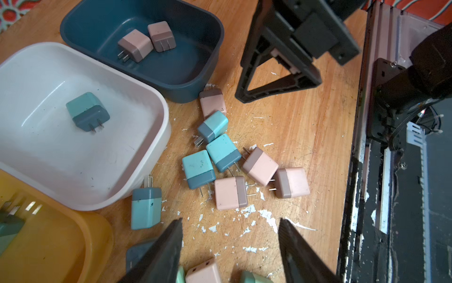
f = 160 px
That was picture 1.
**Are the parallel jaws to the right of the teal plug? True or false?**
True.

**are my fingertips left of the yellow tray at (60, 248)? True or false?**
False.

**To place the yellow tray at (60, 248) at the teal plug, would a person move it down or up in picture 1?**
Up.

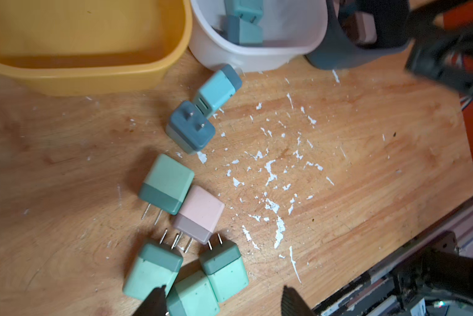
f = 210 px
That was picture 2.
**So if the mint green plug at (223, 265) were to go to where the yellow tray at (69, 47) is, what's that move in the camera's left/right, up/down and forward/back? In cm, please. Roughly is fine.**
Left 15 cm, then up 20 cm, then back 2 cm.

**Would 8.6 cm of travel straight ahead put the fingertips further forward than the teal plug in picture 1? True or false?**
False.

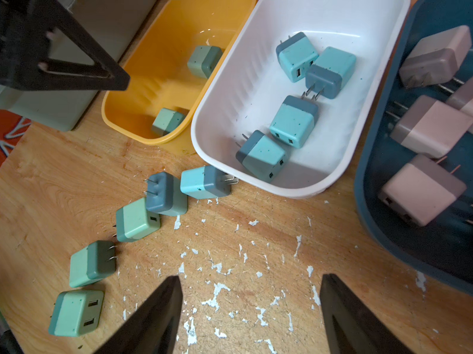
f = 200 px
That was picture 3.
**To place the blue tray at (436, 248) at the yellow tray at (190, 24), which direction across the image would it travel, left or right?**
Left.

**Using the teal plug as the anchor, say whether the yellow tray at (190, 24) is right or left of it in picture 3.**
Left.

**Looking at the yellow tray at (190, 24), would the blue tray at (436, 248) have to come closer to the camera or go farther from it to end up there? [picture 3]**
Farther.

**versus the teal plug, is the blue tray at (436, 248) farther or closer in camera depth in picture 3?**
Closer.

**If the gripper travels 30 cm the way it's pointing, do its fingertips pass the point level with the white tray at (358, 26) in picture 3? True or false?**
True.

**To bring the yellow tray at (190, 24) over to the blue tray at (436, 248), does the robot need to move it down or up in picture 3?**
Down.

